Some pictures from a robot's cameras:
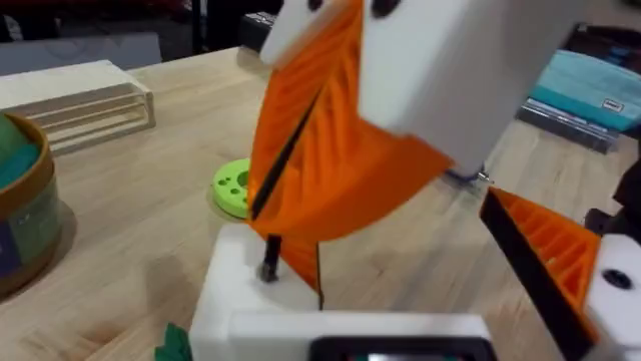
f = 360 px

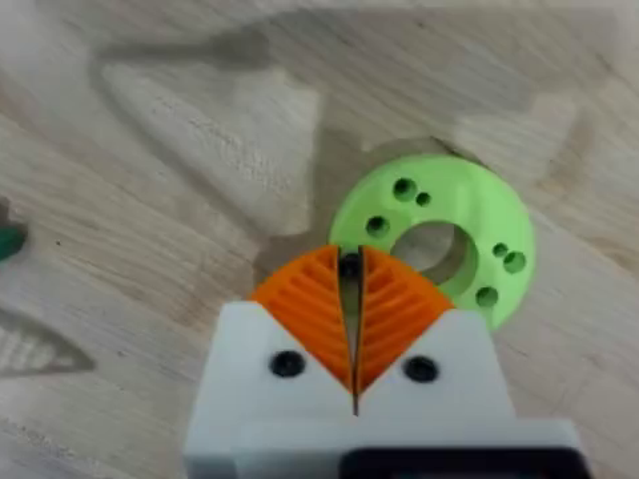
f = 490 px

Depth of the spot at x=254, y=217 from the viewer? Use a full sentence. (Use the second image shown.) By my estimate, the spot at x=254, y=217 is 0.219 m from the camera.
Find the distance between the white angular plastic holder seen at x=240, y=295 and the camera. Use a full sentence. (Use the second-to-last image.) The white angular plastic holder seen at x=240, y=295 lies at roughly 0.101 m from the camera.
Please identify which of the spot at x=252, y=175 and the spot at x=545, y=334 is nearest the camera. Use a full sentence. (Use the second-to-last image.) For the spot at x=252, y=175 versus the spot at x=545, y=334, closer to the camera is the spot at x=252, y=175.
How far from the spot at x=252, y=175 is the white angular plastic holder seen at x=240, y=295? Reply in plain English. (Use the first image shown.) Straight-line distance, the white angular plastic holder seen at x=240, y=295 to the spot at x=252, y=175: 0.061 m.
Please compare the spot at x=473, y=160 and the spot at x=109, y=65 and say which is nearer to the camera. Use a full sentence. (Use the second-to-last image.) Weighing the spot at x=473, y=160 against the spot at x=109, y=65 for camera distance, the nearer is the spot at x=473, y=160.
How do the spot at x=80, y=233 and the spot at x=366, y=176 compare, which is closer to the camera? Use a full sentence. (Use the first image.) Between the spot at x=80, y=233 and the spot at x=366, y=176, the one that comes first in depth is the spot at x=366, y=176.
